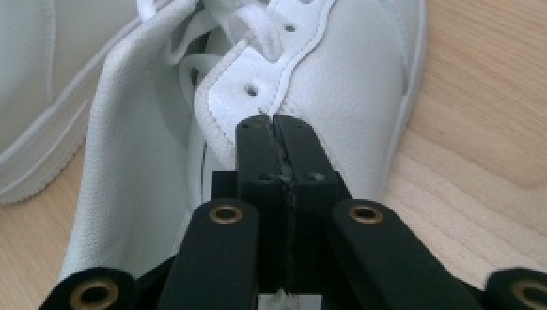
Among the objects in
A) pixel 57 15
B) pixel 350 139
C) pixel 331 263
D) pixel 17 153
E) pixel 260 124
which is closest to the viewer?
pixel 331 263

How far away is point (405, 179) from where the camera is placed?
0.618 feet

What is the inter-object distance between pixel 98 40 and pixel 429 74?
164mm

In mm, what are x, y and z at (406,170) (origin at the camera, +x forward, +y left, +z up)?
(190, -59, -6)

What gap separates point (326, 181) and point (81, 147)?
19.1 centimetres

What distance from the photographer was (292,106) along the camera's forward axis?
12.0 cm

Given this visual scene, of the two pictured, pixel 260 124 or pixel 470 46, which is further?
pixel 470 46

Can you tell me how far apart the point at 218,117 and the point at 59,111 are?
4.90 inches

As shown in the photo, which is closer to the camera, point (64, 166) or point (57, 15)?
point (57, 15)

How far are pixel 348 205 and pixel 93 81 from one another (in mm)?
174

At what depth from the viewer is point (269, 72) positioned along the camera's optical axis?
122 millimetres

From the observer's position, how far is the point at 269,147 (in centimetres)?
9.1

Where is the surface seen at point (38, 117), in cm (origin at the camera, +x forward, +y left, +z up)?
(18.6, 11.3, 1.8)

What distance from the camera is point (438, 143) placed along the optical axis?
191 millimetres

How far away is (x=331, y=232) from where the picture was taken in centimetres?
7.4

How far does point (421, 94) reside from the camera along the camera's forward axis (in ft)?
0.66

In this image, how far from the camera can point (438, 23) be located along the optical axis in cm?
21.2
